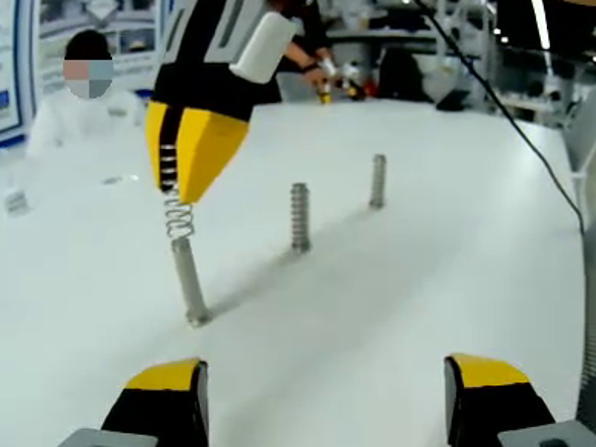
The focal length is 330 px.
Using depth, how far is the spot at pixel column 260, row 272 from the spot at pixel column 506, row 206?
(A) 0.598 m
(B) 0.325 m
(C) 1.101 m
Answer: (B)
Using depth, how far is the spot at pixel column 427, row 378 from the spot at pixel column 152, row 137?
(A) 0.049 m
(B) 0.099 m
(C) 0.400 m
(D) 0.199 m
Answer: (D)
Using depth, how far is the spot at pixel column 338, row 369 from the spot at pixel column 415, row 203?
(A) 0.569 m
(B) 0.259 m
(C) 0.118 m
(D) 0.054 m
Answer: (B)
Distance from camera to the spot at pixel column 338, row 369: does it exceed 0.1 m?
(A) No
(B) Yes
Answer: (B)
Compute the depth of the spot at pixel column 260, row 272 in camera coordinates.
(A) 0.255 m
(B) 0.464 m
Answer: (A)
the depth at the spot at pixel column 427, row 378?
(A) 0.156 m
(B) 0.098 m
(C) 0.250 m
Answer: (A)
